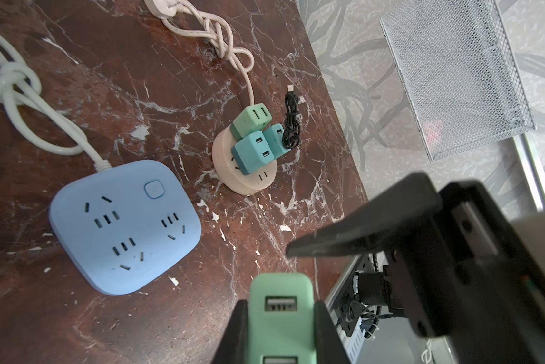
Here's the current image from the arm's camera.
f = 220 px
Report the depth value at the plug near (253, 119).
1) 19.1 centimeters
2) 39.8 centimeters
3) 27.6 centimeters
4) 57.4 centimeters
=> 3
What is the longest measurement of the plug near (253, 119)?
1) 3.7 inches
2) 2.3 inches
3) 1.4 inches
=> 2
